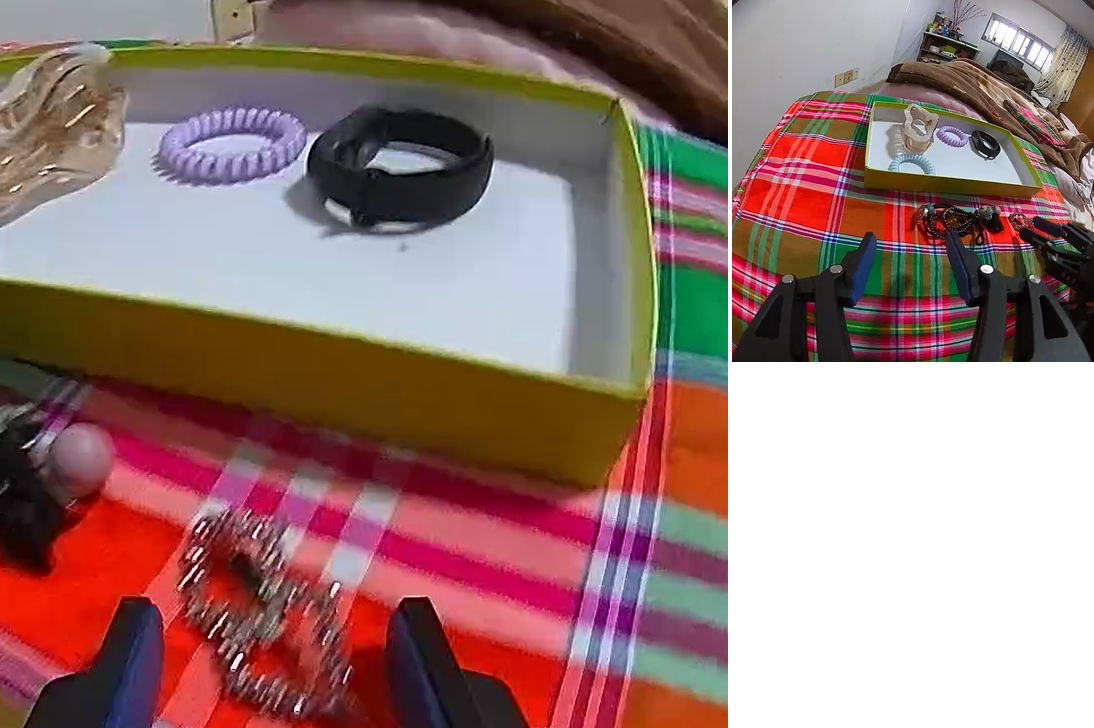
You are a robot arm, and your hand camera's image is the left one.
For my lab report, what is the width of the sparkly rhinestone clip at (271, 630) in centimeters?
Around 2.6 centimeters across.
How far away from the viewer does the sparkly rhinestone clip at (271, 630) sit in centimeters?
About 13.3 centimeters from the camera.
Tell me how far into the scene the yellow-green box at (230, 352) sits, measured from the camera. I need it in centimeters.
The yellow-green box at (230, 352) sits about 15.2 centimeters away.
